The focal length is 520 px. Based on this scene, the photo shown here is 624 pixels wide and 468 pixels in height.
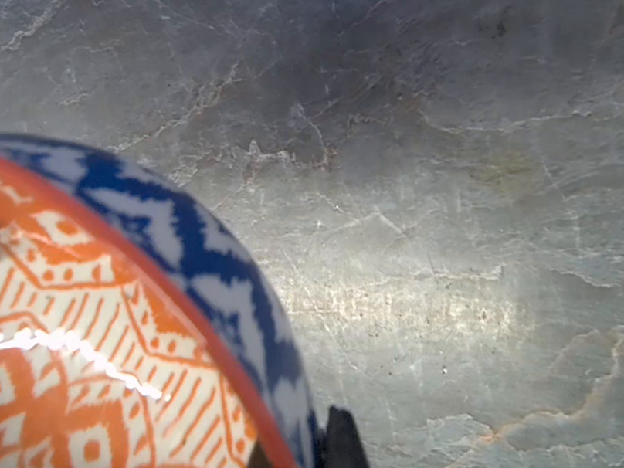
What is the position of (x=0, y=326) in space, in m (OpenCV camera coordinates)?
(-0.078, 0.020, 0.133)

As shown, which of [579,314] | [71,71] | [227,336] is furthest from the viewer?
[71,71]

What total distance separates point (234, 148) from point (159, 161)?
3.8 centimetres

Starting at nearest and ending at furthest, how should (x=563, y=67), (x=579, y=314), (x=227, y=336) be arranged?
(x=227, y=336)
(x=563, y=67)
(x=579, y=314)

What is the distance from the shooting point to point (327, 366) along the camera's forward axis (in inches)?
9.63

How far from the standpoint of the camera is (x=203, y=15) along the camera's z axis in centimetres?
21.2

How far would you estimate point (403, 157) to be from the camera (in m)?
0.210

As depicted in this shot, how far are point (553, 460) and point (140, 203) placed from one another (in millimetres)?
218

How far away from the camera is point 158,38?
21.9cm

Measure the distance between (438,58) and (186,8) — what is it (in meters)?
0.108

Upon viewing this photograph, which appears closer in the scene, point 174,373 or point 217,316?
point 217,316

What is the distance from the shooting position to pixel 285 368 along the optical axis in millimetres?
79

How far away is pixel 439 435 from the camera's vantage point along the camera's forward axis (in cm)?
24.1

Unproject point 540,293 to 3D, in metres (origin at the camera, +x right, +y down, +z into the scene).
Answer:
(0.090, 0.020, 0.213)

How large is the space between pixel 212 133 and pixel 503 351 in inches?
5.84

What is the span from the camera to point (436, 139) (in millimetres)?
205

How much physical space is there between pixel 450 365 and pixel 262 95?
0.133 metres

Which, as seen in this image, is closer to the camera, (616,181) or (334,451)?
(334,451)

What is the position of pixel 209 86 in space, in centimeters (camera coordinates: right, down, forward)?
(-4.5, -6.1, 22.0)

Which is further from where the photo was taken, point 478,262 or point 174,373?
point 478,262

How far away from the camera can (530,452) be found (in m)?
0.234

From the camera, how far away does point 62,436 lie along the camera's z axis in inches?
5.60

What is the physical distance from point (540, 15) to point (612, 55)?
0.093 ft
